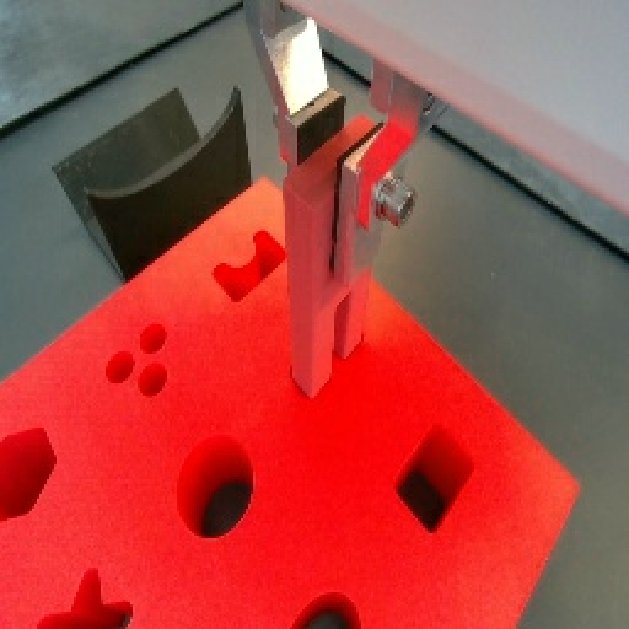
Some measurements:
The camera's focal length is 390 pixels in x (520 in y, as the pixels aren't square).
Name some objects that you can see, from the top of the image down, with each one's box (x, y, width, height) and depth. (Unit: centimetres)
black curved plastic part: [86, 88, 165, 192]; 26.3 cm
black curved plastic part: [54, 88, 145, 185]; 34.3 cm
red board with holes: [0, 182, 577, 447]; 18.1 cm

